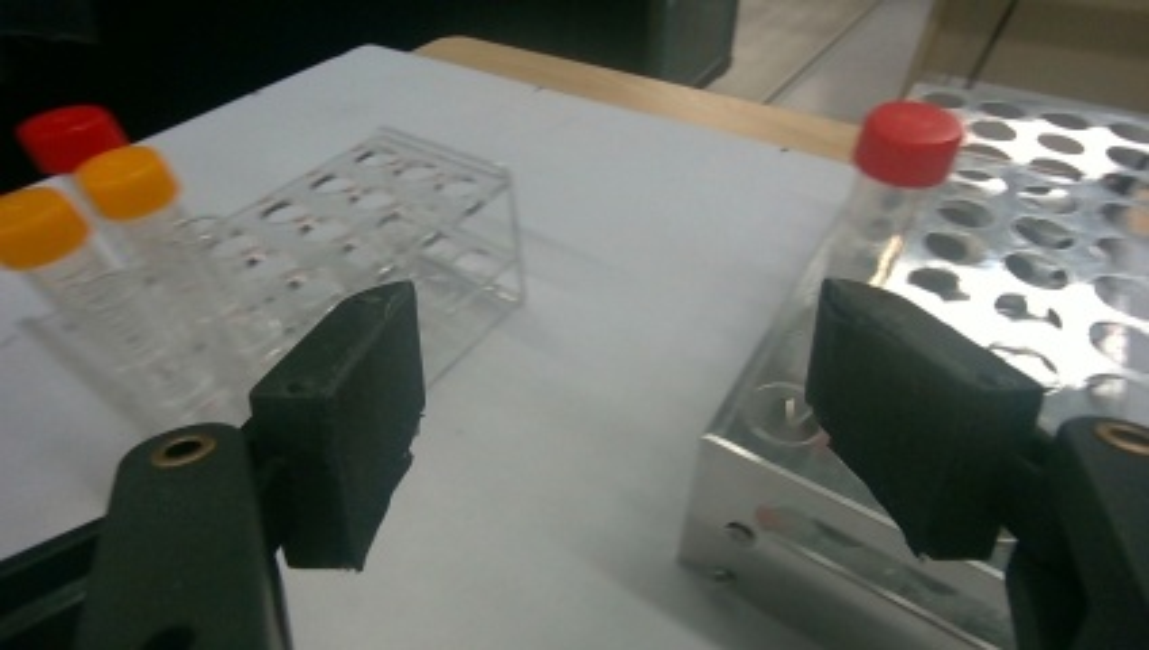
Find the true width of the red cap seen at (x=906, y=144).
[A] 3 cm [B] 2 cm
B
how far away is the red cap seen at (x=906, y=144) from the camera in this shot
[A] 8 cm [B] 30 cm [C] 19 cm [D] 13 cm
D
